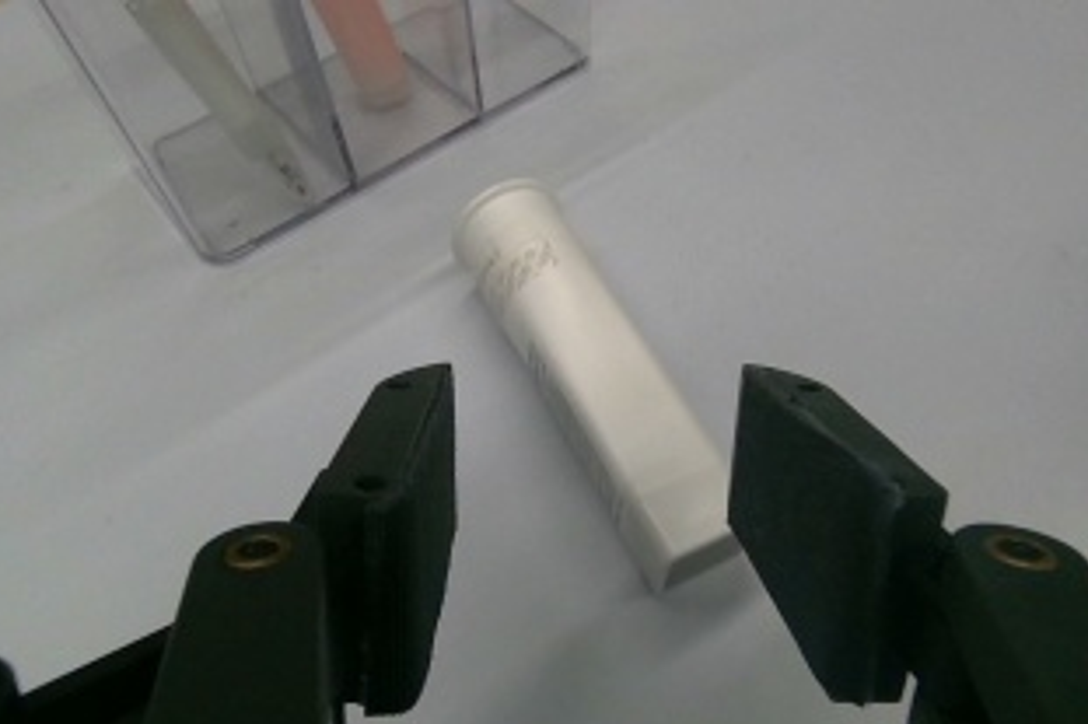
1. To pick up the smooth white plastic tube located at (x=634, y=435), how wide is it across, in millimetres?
about 24mm
